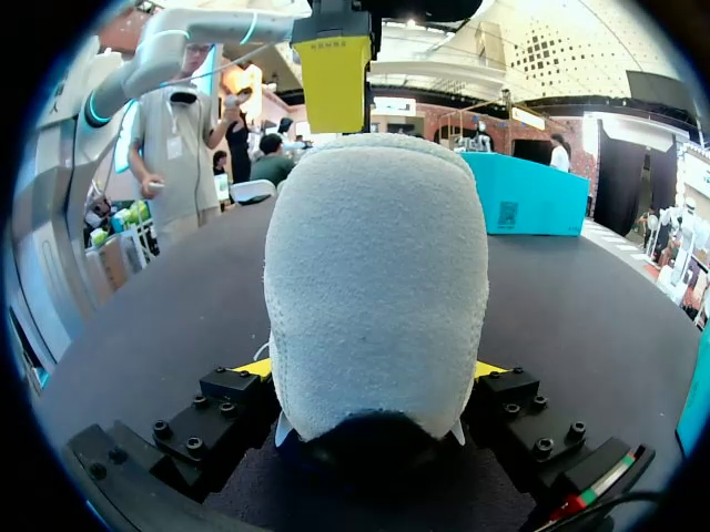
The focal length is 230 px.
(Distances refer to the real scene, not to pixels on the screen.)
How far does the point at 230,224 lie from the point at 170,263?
21.2 cm

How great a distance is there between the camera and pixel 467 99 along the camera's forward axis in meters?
5.011

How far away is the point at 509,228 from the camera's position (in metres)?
0.359

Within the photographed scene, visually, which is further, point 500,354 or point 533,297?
point 533,297

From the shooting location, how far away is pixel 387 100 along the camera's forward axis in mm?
5354

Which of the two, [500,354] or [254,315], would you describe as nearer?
[500,354]

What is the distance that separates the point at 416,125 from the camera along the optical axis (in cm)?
564.0

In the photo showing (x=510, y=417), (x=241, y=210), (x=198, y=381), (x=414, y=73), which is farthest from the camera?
(x=414, y=73)

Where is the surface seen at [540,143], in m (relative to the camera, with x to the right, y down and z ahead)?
(4.375, -3.321, 4.112)

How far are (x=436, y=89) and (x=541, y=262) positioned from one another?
7.308 metres

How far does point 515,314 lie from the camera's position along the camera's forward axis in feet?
0.587

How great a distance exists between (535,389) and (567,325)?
0.153 m

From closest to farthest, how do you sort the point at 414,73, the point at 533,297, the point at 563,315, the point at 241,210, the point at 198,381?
the point at 198,381 < the point at 563,315 < the point at 533,297 < the point at 241,210 < the point at 414,73

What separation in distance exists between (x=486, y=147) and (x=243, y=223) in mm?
4463

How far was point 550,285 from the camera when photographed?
0.215 metres

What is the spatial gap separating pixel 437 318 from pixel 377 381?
0.020m

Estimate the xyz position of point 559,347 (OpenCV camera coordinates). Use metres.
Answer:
(0.152, 0.060, 0.135)

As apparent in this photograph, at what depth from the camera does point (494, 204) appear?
1.120 ft

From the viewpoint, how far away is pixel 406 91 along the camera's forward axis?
203.54 inches

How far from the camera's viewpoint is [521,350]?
0.140 metres

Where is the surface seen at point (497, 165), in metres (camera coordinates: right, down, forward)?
(0.204, -0.172, 0.307)

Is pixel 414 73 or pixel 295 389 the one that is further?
pixel 414 73

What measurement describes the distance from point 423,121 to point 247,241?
22.804ft
